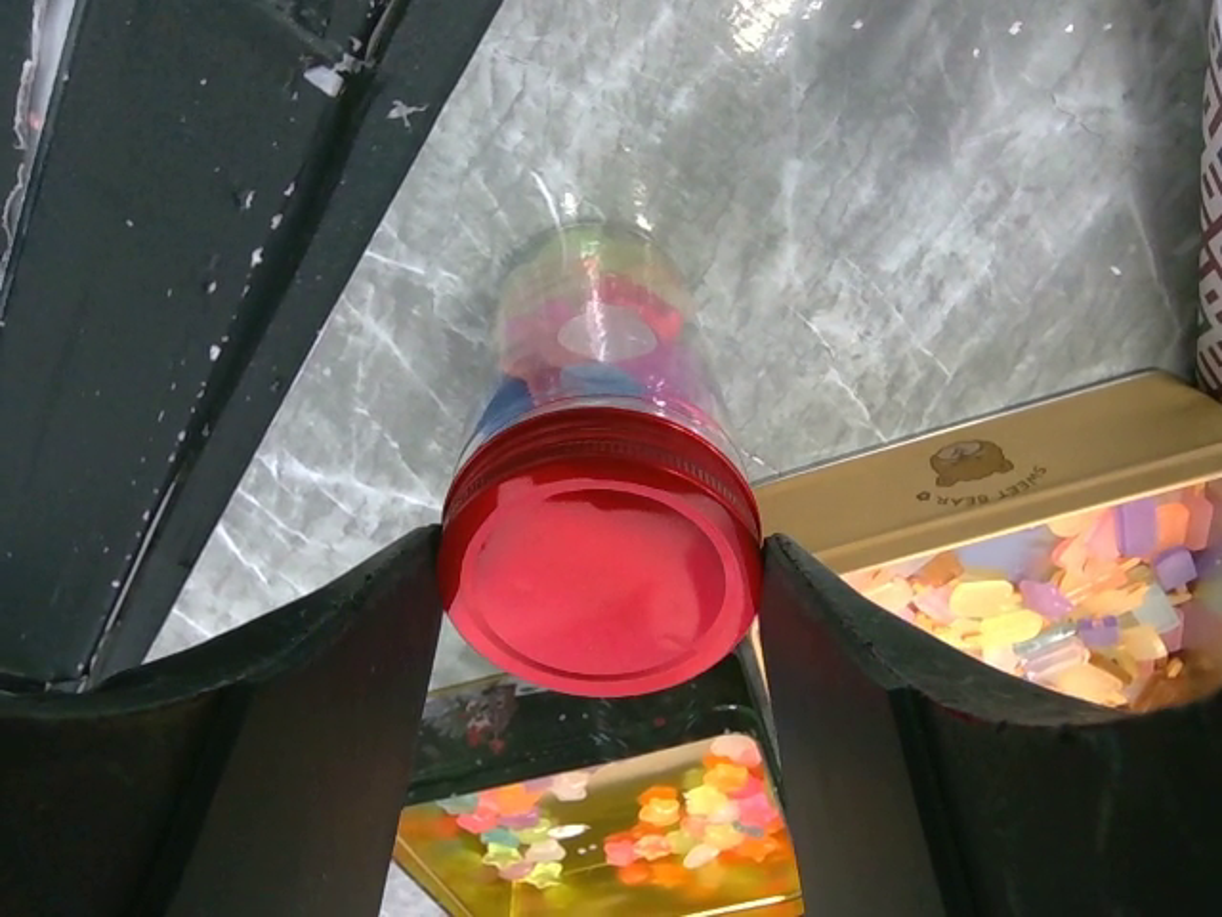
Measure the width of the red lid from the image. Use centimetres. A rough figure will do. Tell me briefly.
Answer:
Best guess: 6 centimeters.
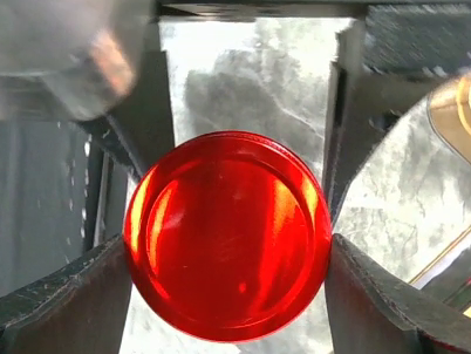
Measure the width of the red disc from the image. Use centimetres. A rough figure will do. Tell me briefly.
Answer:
Best guess: 6 centimeters.
